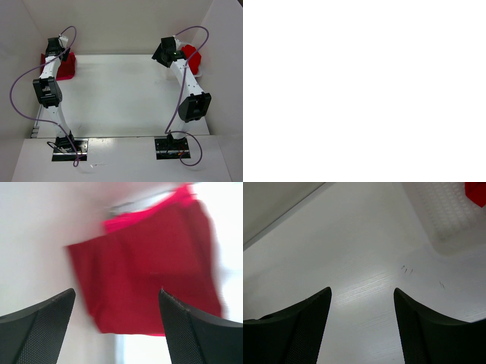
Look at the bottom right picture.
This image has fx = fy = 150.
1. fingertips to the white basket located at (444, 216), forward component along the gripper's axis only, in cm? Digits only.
22.9
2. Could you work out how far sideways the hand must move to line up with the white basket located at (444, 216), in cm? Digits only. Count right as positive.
17.6
